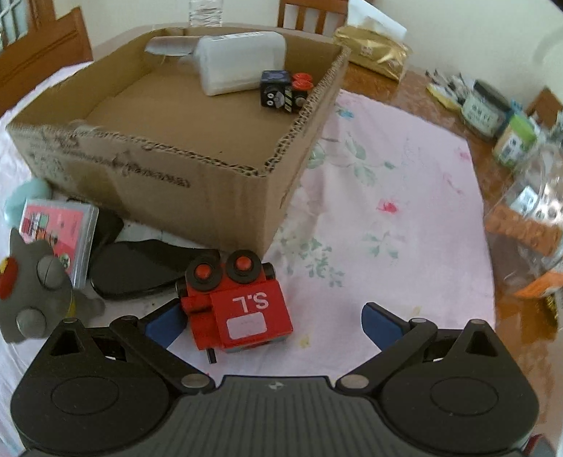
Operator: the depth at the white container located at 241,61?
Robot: It's roughly 22.6 cm from the lens.
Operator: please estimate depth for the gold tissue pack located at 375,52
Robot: About 35.3 cm.
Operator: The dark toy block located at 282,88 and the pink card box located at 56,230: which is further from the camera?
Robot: The dark toy block.
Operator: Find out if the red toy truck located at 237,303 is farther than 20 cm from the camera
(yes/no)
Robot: no
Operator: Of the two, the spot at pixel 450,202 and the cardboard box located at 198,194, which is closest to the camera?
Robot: It looks like the cardboard box located at 198,194 is nearer.
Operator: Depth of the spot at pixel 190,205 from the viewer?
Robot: It's 12.9 cm away.
